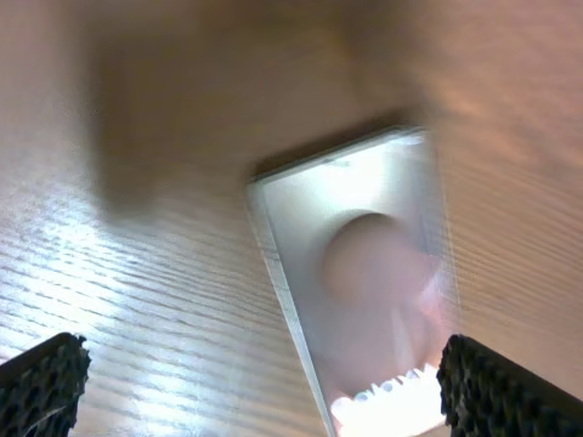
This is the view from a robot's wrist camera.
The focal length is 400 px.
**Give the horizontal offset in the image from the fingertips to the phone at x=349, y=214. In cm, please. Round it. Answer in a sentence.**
The lateral move that lines the hand up with the phone at x=349, y=214 is 4 centimetres to the right.

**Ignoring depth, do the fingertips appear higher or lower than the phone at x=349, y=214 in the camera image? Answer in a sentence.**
In the camera image, the fingertips appear lower than the phone at x=349, y=214.

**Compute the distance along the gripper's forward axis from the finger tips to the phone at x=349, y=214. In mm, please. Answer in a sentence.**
Ignoring sideways offset, the phone at x=349, y=214 is ahead of the fingertips along the gripper's pointing direction by 81 millimetres.

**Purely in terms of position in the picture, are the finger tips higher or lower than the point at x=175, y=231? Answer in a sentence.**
In the picture, the finger tips appear lower than the point at x=175, y=231.

